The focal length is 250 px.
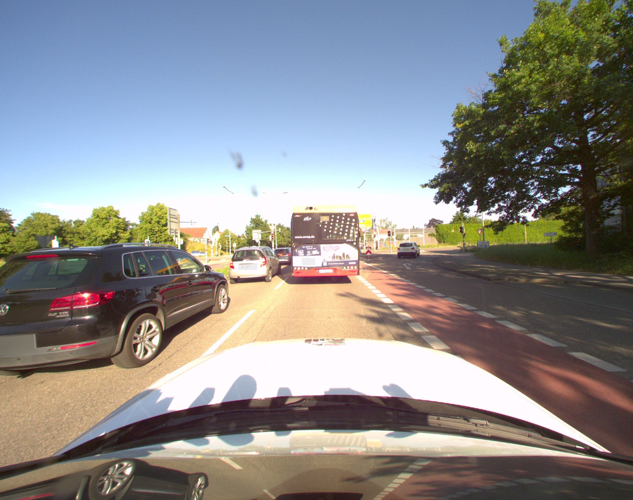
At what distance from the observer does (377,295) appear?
24.1ft

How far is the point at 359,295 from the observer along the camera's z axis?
7457 millimetres

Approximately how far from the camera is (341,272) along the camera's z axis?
30.2 feet

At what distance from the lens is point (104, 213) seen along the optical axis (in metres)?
55.6

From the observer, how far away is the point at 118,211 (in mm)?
60111

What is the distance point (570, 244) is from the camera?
555 inches

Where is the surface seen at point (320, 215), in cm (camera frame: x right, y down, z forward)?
(14, -128, 917)

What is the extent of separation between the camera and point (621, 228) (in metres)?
11.2

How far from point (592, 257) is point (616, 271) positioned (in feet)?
7.41

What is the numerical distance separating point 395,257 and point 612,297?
19.2 meters

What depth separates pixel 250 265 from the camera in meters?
10.7

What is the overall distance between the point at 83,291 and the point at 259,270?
7.65 meters

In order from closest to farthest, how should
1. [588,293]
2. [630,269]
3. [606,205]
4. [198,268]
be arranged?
1. [198,268]
2. [588,293]
3. [630,269]
4. [606,205]

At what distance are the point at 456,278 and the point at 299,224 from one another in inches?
284

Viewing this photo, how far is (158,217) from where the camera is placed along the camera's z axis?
56602mm

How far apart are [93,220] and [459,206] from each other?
6920 cm

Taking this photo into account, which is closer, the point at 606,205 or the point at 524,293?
the point at 524,293

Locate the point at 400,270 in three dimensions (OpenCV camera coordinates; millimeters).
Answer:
(4870, 1159, 14280)

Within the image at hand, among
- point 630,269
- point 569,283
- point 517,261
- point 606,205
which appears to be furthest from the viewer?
point 606,205

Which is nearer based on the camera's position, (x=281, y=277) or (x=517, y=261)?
(x=281, y=277)

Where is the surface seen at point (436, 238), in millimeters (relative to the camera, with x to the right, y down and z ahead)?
(31623, -2890, 64646)

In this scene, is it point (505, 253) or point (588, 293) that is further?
point (505, 253)

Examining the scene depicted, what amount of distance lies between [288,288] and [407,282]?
4646 millimetres
